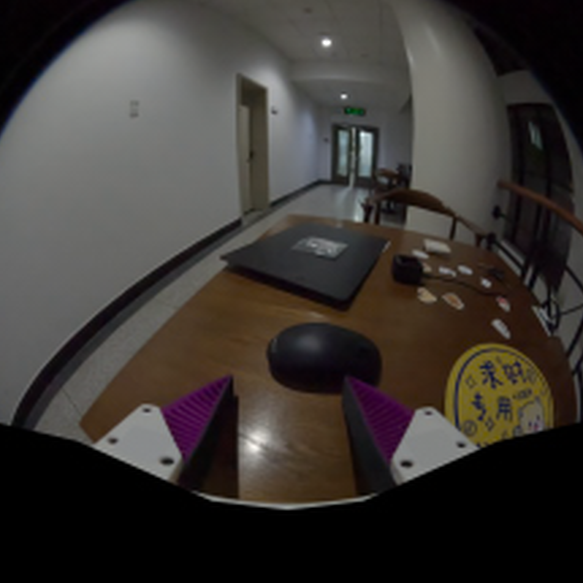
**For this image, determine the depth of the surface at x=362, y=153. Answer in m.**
~5.805 m

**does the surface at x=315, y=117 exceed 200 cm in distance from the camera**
yes

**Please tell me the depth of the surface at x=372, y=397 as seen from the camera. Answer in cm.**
~12.4 cm

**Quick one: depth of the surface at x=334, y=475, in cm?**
~13.3 cm

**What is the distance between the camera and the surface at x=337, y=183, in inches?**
~258.0 in

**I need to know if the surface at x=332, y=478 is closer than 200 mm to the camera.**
yes

